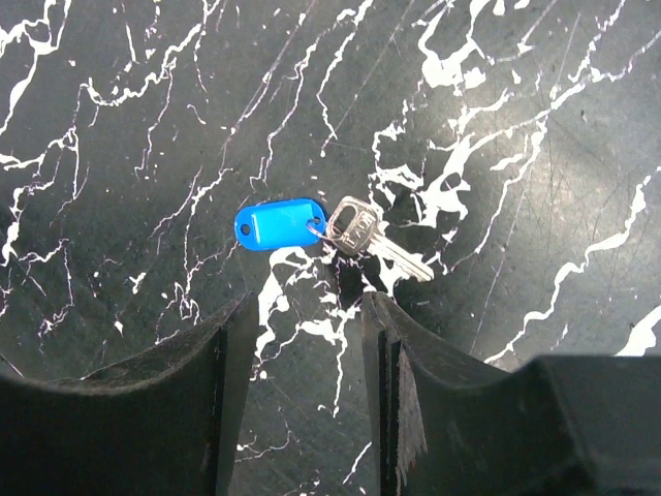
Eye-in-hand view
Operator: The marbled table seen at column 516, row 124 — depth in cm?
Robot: 15.8
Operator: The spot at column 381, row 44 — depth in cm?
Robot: 16.9
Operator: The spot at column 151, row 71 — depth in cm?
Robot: 20.6
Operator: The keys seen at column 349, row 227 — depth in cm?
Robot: 18.7
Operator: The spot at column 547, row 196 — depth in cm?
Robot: 16.0
